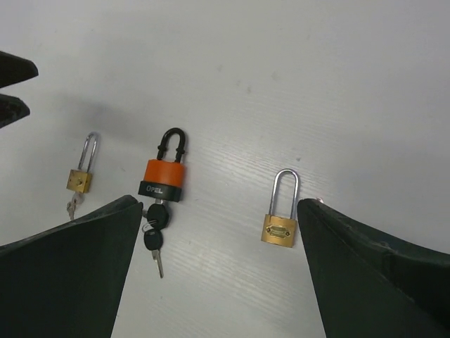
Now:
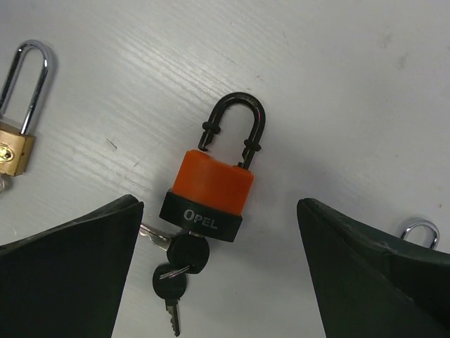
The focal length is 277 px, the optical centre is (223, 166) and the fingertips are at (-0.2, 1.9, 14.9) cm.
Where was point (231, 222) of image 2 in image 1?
[175, 191]
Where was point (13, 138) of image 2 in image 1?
[83, 175]
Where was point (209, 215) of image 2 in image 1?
[158, 186]
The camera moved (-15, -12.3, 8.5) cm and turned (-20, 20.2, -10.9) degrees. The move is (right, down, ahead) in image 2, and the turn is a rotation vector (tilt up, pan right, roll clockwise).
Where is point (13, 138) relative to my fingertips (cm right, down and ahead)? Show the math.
Match in image 1: (83, 175)
Lens distortion: small
Corrected for the turn = (83, 175) rotated by (20, -20.2, 10.9) degrees = (-83, 10)
Disparity in y = 10 - 138 = -128 px
Pixels from centre = 10 - 166 = -156 px
Depth = (focal length * move down - pixels from centre * move ahead) / disparity = (277 * (-12.3) - (-156) * 8.5) / (-128) = (-3407.1 - (-1326)) / (-128) = -2081.1 / (-128) = 16.3 cm
Right of the camera = (x - centre x) * depth / focal length = (13 - 223) * 16.3 / 277 = -12.4 cm
Down from the camera = (y - centre y) * depth / focal length = (138 - 166) * 16.3 / 277 = -1.6 cm
Offset = (right, down, depth) - fingertips = (-12.4, -1.6, 16.3) - (-0.2, 1.9, 14.9) = (-12.2, -3.5, 1.4) cm
Between the fingers? no
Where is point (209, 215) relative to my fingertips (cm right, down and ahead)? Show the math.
Match in image 1: (158, 186)
Lens distortion: small
Corrected for the turn = (158, 186) rotated by (20, -20.2, 10.9) degrees = (40, 55)
Disparity in x = 40 - 209 = -169 px
Pixels from centre = 40 - 223 = -183 px
Depth = (focal length * move right - pixels from centre * move ahead) / disparity = (277 * (-15) - (-183) * 8.5) / (-169) = (-4155 - (-1555.5)) / (-169) = -2599.5 / (-169) = 15.4 cm
Right of the camera = (x - centre x) * depth / focal length = (209 - 223) * 15.4 / 277 = -0.8 cm
Down from the camera = (y - centre y) * depth / focal length = (215 - 166) * 15.4 / 277 = 2.7 cm
Offset = (right, down, depth) - fingertips = (-0.8, 2.7, 15.4) - (-0.2, 1.9, 14.9) = (-0.6, 0.8, 0.5) cm
Between the fingers? yes
